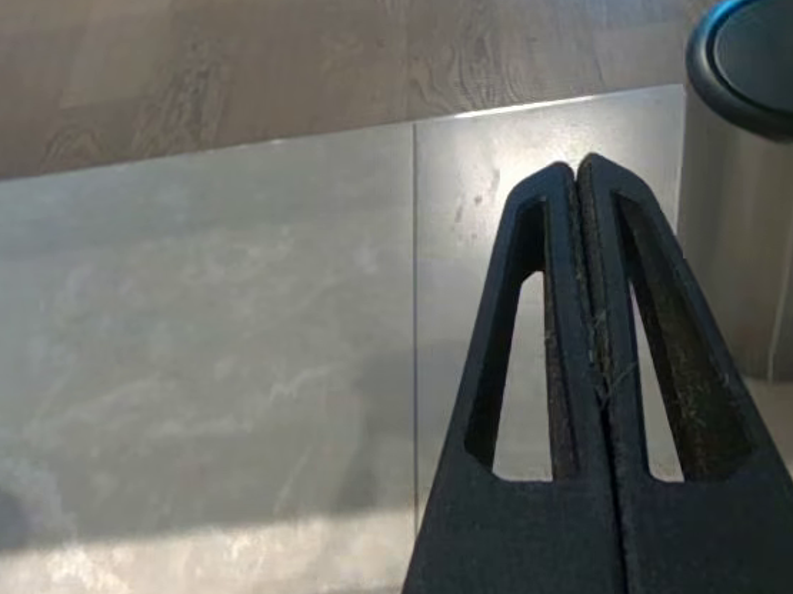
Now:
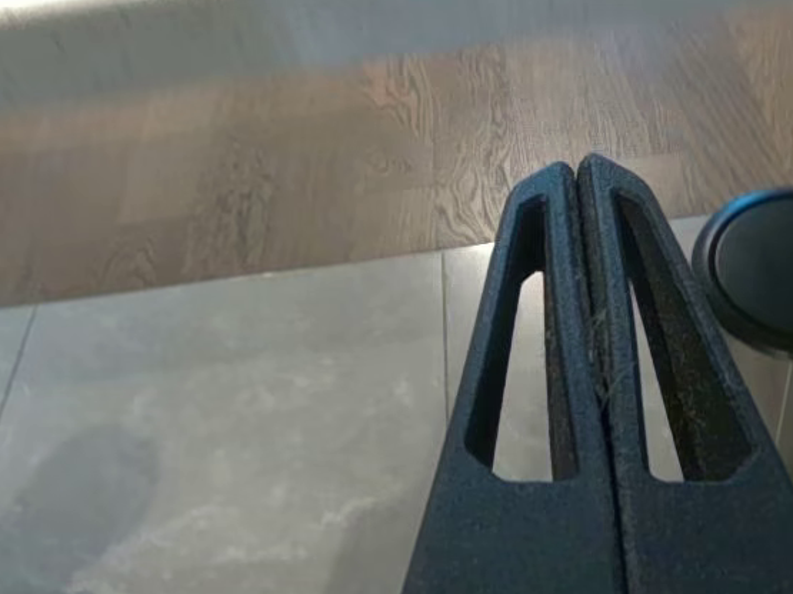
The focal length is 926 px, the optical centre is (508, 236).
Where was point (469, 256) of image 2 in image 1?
[443, 125]
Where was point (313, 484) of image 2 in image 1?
[263, 355]
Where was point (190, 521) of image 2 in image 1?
[124, 396]
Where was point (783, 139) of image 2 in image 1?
hidden
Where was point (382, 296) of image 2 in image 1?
[346, 166]
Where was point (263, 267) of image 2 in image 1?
[218, 142]
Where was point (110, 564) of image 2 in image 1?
[32, 442]
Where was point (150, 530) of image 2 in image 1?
[79, 405]
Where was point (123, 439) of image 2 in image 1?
[55, 314]
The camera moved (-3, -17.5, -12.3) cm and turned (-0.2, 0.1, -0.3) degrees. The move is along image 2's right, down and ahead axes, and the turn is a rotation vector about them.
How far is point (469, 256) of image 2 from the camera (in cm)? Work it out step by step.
In image 1: (443, 125)
Lens distortion: small
Corrected for the turn = (443, 125) rotated by (0.2, -0.1, 0.3) degrees = (442, 121)
Shift in y = 121 - 256 = -135 px
Pixels from centre = 121 - 236 = -115 px
Depth = (focal length * move down - pixels from centre * move ahead) / shift = (926 * (-17.5) - (-115) * (-12.3)) / (-135) = (-16205 - 1414.5) / (-135) = -17619.5 / (-135) = 130.5 cm
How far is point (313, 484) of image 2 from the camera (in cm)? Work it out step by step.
In image 1: (263, 355)
Lens distortion: small
Corrected for the turn = (263, 355) rotated by (0.2, -0.1, 0.3) degrees = (261, 350)
Shift in y = 350 - 484 = -134 px
Pixels from centre = 350 - 236 = 114 px
Depth = (focal length * move down - pixels from centre * move ahead) / shift = (926 * (-17.5) - 114 * (-12.3)) / (-134) = (-16205 - (-1402.2)) / (-134) = -14802.8 / (-134) = 110.5 cm
